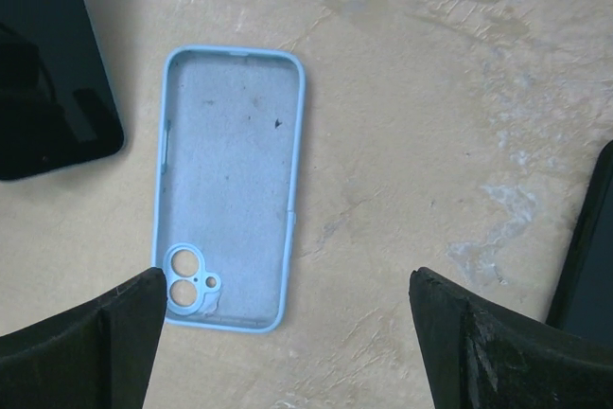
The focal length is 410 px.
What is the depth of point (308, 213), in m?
0.228
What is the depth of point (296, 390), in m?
0.238
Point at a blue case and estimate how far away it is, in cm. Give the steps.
Location: (233, 87)
Endpoints: (216, 328), (236, 47)
Apparent span = √((236 - 216)² + (328 - 47)²) = 282 px
Physical span ≈ 15.4 cm
Distance = focal length · physical span / apparent span = 410 · 15.4 / 282 = 22.4 cm
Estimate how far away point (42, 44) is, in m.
0.196
